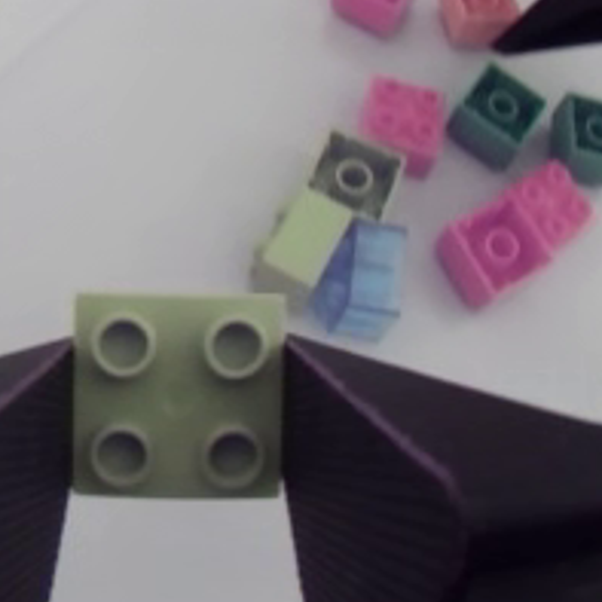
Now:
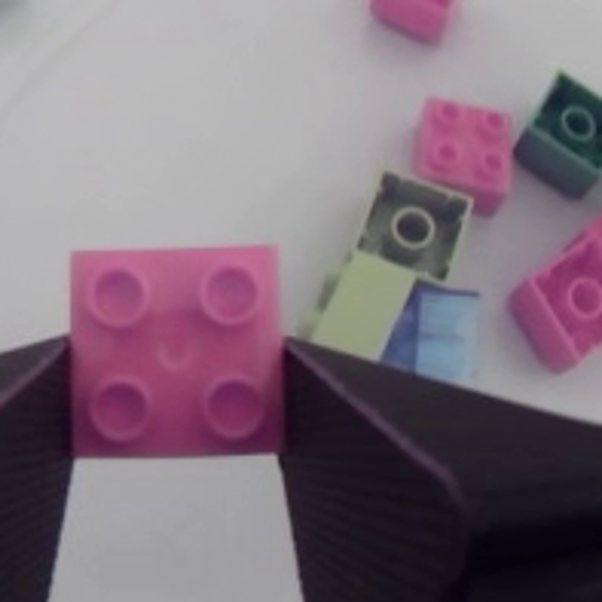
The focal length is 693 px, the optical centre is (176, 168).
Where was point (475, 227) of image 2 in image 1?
[407, 181]
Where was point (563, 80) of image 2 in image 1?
[493, 71]
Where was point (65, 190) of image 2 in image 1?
[58, 136]
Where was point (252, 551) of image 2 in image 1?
hidden
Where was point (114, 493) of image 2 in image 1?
hidden
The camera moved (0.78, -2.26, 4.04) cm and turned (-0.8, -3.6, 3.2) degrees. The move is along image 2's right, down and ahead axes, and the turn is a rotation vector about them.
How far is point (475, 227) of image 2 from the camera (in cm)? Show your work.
In image 1: (407, 181)
Lens distortion: too large to triangulate
Depth ≈ 22.0 cm
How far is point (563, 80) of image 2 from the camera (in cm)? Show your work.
In image 1: (493, 71)
Lens distortion: too large to triangulate
Depth ≈ 22.0 cm
